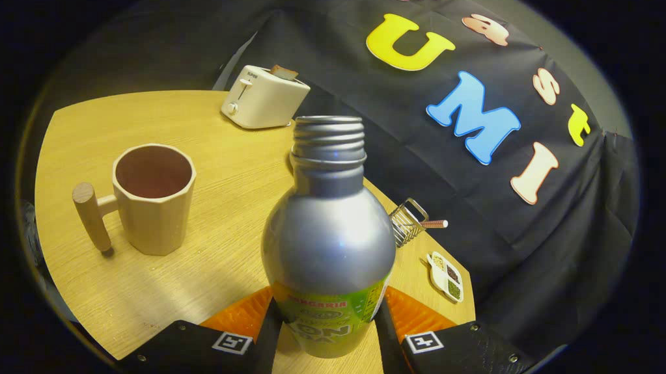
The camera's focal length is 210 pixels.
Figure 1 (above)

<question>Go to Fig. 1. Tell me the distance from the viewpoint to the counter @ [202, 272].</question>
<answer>Roughly 7.4 inches.</answer>
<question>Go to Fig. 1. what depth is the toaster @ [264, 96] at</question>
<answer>17.2 inches or so.</answer>
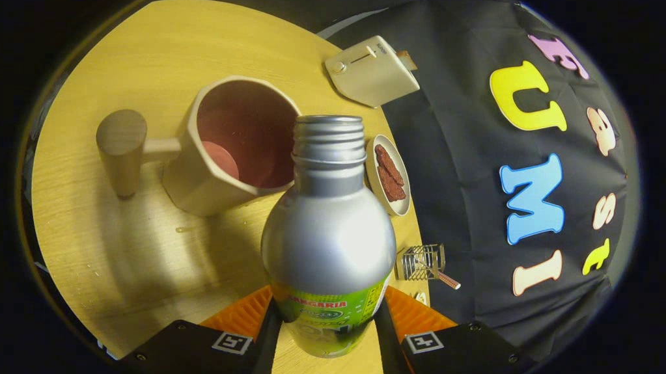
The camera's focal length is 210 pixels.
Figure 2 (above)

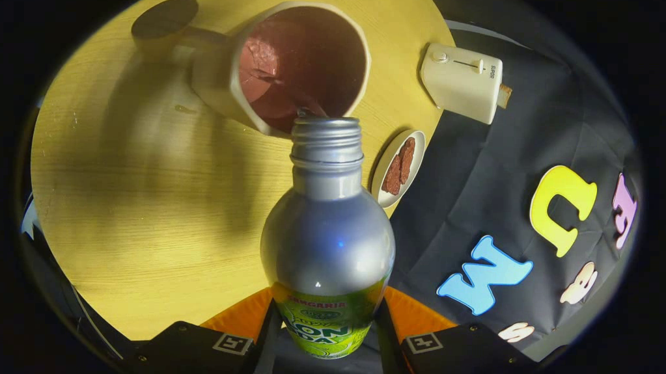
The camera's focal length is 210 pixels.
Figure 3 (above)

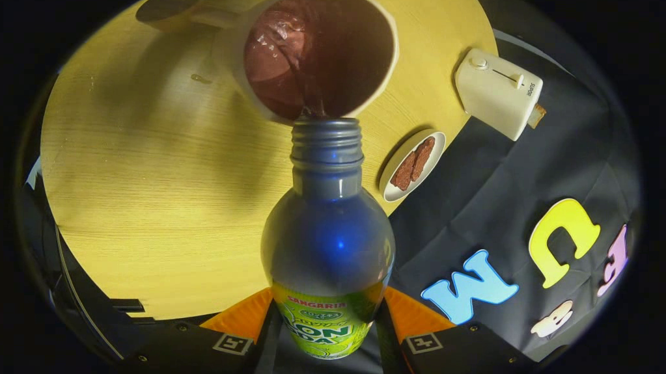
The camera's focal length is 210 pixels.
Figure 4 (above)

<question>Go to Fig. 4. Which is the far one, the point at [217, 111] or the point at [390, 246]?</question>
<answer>The point at [217, 111], it's more distant.</answer>
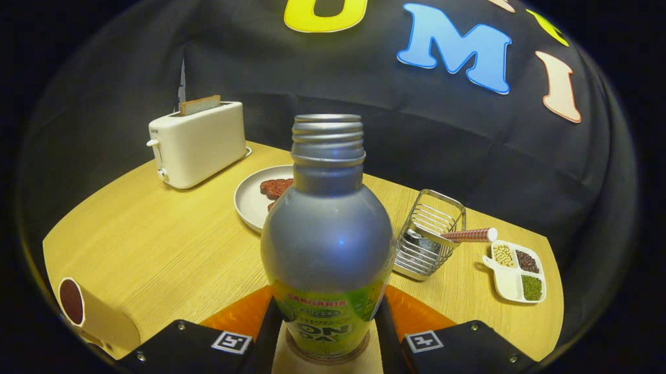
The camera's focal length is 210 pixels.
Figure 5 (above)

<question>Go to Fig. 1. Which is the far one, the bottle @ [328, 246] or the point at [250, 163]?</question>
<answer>The point at [250, 163] is further away.</answer>
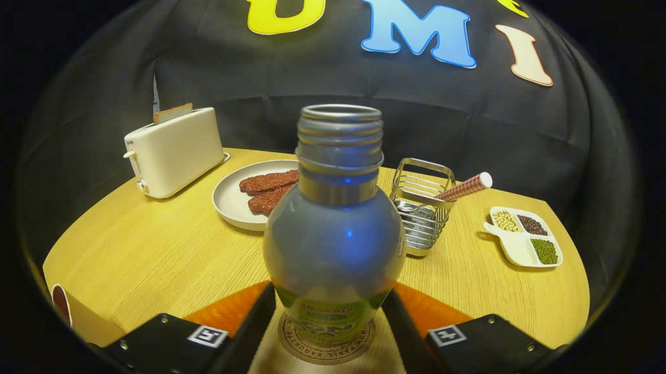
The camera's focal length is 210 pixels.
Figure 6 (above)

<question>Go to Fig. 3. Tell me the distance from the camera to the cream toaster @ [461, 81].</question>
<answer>The camera is 11.6 inches from the cream toaster @ [461, 81].</answer>
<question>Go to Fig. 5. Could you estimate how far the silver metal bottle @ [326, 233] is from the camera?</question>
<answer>Estimated at 2.9 inches.</answer>
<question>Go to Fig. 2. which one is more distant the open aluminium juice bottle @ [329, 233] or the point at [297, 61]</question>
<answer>The farther one is the point at [297, 61].</answer>
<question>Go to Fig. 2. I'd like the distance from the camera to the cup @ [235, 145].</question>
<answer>About 7.7 inches from the camera.</answer>
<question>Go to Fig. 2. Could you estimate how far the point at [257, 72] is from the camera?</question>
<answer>Maybe 11.5 inches.</answer>
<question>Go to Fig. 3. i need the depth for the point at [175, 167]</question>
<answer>Around 6.3 inches.</answer>
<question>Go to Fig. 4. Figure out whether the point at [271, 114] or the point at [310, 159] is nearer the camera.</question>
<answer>The point at [310, 159] is closer to the camera.</answer>
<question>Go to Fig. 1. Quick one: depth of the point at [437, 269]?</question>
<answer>Maybe 16.8 inches.</answer>
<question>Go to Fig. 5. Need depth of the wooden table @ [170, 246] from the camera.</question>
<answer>Around 9.8 inches.</answer>
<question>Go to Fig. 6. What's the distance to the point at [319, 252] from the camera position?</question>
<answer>Somewhere near 2.7 inches.</answer>
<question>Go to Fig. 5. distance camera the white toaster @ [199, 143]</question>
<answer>It's 14.4 inches away.</answer>
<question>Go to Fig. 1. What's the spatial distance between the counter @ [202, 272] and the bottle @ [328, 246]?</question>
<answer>Somewhere around 7.9 inches.</answer>
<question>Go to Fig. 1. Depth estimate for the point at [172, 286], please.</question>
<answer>I'd estimate 6.0 inches.</answer>
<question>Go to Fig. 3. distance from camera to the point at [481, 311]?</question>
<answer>The point at [481, 311] sits about 20.6 inches away.</answer>
